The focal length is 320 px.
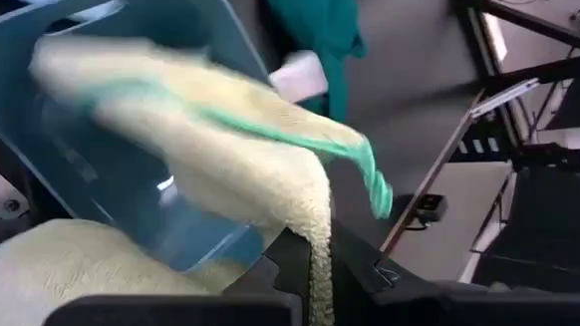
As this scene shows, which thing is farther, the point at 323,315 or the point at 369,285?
the point at 323,315

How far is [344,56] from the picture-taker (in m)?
0.458

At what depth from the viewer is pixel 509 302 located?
3.5 centimetres

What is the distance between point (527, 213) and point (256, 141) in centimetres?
368.6

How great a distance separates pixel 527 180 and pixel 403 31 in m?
3.550

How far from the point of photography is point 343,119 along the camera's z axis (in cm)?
46.1

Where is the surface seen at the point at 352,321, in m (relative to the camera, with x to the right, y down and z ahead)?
(0.013, 0.033, 0.066)

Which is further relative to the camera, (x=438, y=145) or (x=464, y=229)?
(x=464, y=229)

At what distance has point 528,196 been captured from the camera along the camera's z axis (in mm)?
3178

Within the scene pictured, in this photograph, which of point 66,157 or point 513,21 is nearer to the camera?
point 66,157

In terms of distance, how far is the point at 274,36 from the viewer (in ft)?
1.427

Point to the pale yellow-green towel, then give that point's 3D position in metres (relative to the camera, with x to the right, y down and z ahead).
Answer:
(317, 249), at (0.007, 0.023, 0.085)

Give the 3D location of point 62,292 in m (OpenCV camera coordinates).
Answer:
(-0.116, 0.066, 0.159)

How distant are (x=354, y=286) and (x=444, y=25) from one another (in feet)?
2.563

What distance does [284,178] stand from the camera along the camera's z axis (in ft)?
0.342

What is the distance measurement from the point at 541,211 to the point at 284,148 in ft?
12.085

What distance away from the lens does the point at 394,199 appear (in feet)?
1.926

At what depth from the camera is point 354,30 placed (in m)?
0.452
